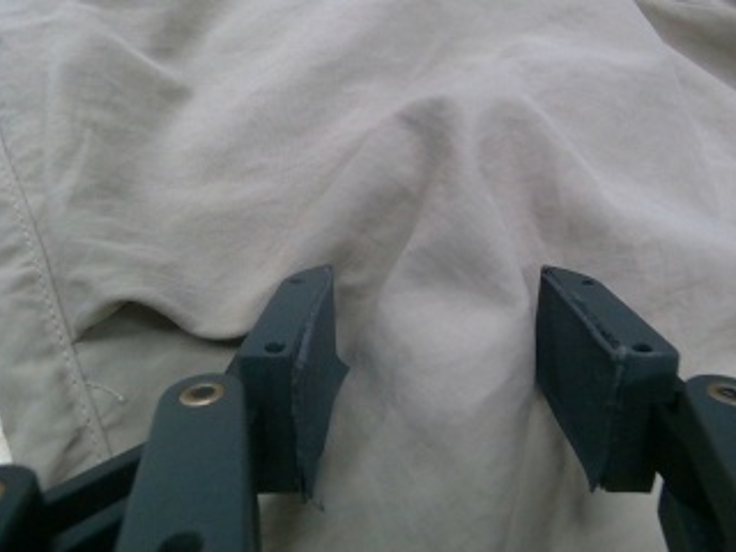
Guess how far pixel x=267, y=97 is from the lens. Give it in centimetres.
It's about 13.6 centimetres away.

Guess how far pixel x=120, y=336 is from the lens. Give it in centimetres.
Roughly 9.3 centimetres.

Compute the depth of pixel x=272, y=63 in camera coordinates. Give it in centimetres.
14.6 centimetres from the camera.

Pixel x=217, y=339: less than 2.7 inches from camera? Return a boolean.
false

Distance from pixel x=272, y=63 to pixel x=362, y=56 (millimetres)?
Estimated: 27 millimetres.

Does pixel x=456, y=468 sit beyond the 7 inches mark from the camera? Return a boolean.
false

